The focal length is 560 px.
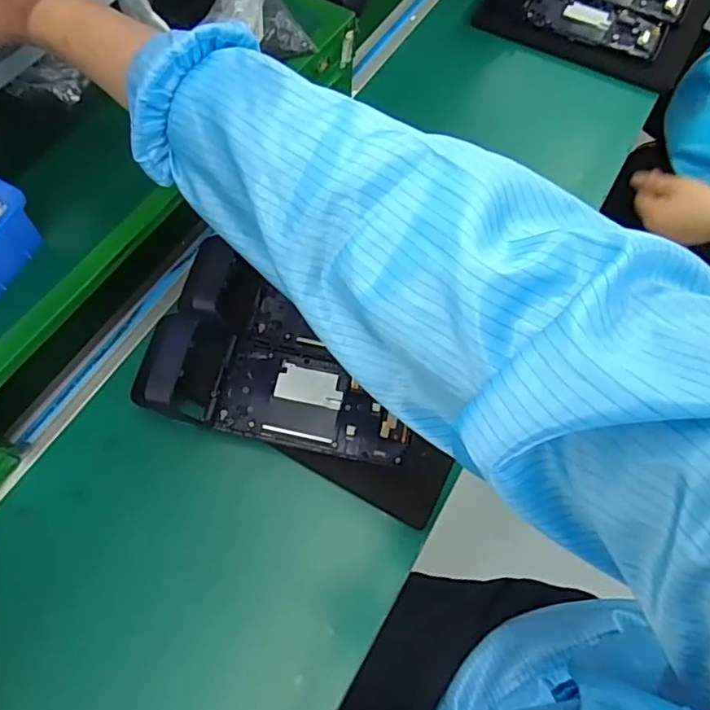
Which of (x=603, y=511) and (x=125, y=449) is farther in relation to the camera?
(x=125, y=449)

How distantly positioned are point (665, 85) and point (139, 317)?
624 mm

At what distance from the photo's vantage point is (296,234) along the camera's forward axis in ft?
0.91

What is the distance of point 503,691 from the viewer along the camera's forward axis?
1.614 feet

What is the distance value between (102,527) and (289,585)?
0.536 feet

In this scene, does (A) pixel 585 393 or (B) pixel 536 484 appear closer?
(A) pixel 585 393

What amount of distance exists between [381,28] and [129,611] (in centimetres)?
67.4

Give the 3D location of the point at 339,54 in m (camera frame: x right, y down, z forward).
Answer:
(-0.015, -0.304, 0.538)

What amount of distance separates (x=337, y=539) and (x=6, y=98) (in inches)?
19.41

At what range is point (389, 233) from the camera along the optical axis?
25.4 cm

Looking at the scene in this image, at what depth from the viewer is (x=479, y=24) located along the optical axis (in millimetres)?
658

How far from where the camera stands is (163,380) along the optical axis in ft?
1.41

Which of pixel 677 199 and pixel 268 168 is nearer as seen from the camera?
pixel 268 168

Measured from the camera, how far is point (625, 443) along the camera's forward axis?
0.20 m

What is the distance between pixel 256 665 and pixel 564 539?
0.32 m

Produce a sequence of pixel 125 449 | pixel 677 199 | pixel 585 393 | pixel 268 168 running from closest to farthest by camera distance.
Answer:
pixel 585 393 < pixel 268 168 < pixel 125 449 < pixel 677 199

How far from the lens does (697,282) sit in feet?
0.78

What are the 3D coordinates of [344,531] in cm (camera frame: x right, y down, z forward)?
(-1.1, 15.3, 51.5)

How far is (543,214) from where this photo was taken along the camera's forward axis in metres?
0.25

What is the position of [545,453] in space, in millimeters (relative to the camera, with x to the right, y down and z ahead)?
(73, 37, 226)

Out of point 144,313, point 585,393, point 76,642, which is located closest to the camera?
point 585,393

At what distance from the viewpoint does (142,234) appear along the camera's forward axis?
0.43m

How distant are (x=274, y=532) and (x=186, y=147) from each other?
0.34 meters
